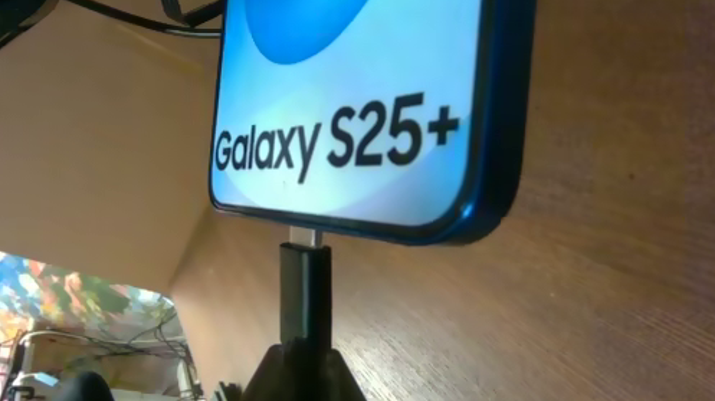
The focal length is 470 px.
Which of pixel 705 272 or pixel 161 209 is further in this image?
pixel 161 209

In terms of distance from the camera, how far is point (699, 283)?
25.7cm

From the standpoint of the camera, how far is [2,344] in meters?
2.109

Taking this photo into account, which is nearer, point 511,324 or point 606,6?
point 511,324

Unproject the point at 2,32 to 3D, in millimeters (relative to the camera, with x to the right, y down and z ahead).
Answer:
(-139, -66, 168)

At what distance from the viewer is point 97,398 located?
145.9cm

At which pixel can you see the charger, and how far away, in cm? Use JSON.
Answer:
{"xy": [304, 286], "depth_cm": 9.4}

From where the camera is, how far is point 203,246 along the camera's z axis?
78.4cm

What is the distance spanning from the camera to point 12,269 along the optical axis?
2.101 m

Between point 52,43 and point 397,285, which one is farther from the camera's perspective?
point 52,43

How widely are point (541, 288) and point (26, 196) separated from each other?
72.6 centimetres

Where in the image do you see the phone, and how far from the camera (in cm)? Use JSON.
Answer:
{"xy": [358, 71], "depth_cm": 7.7}

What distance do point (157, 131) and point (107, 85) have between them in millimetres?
103

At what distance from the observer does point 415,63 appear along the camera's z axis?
0.069 m

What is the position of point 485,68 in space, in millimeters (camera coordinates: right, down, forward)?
(16, -17, 62)

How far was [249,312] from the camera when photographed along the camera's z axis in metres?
0.590

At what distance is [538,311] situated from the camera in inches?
12.36
